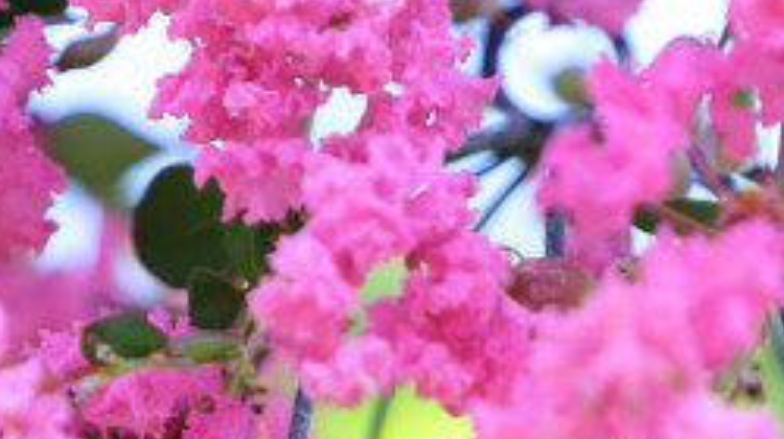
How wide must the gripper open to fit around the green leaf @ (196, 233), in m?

Looks like 0.021 m.

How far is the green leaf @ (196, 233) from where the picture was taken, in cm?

It's 58.5 cm away.

